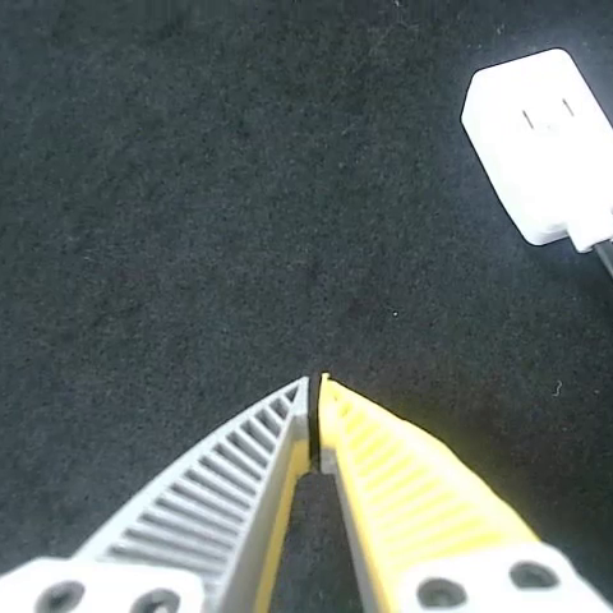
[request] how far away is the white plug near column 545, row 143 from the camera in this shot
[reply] 15.4 cm
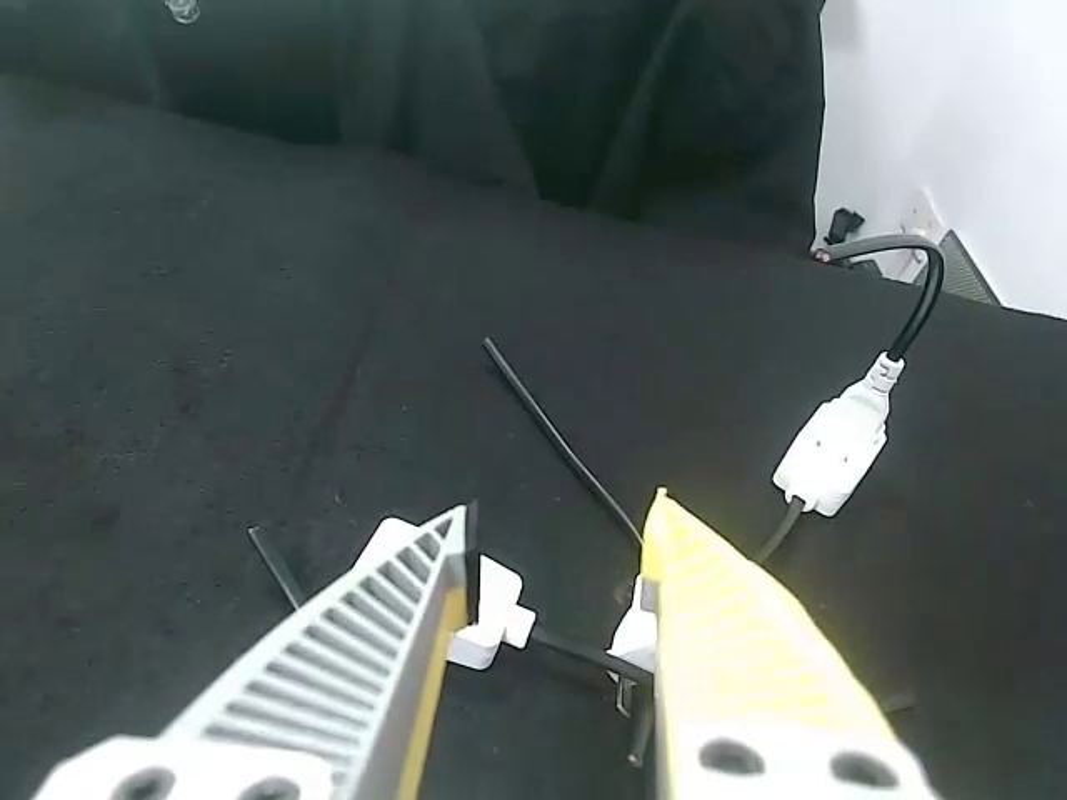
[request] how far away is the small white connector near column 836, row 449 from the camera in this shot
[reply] 30.2 cm
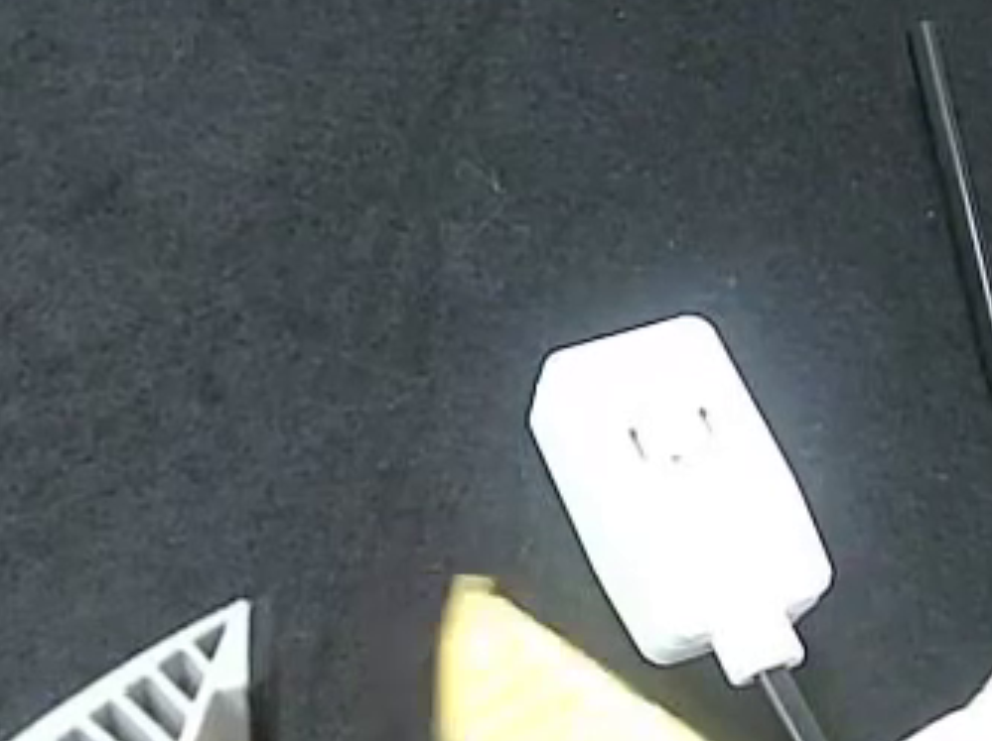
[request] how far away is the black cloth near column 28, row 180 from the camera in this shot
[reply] 25.2 cm
